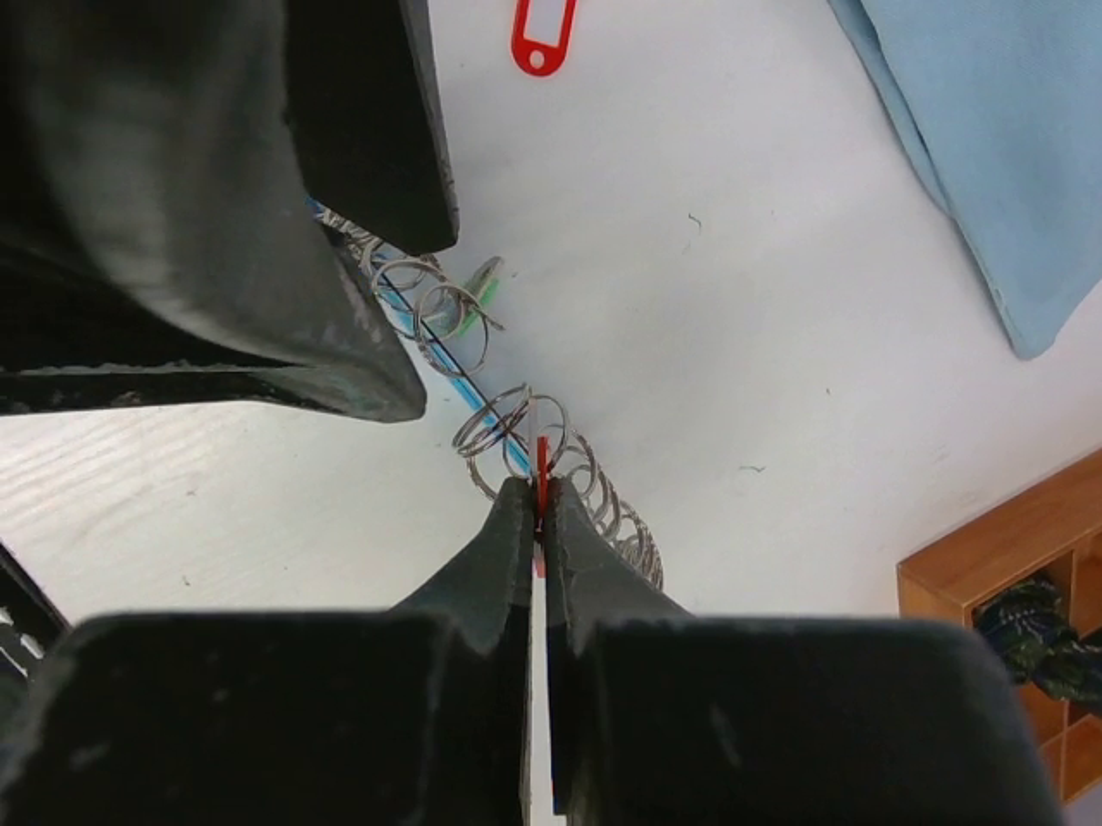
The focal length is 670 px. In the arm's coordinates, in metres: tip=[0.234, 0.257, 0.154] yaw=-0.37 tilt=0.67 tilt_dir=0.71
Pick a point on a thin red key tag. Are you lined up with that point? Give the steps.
Thin red key tag: at (541, 26)
Where the gripper would land, going straight down: (421, 355)
Error right in the picture ≈ 0.052 m
Error up in the picture ≈ 0.124 m
Picture right, in the arm's axes = (cos(yaw), sin(yaw)) = (cos(-0.37), sin(-0.37)) = (0.932, -0.362)
Picture up, in the arm's axes = (-sin(yaw), cos(yaw)) = (0.362, 0.932)
Move = error right · picture right + error up · picture up = 0.052 · (0.932, -0.362) + 0.124 · (0.362, 0.932) = (0.093, 0.097) m
Target = tip + move = (0.234, 0.257) + (0.093, 0.097) = (0.327, 0.354) m
Length of the move = √(0.093² + 0.097²) = 0.134 m
Lined up (within 0.02 m)? 0.134 ≥ 0.02, so no
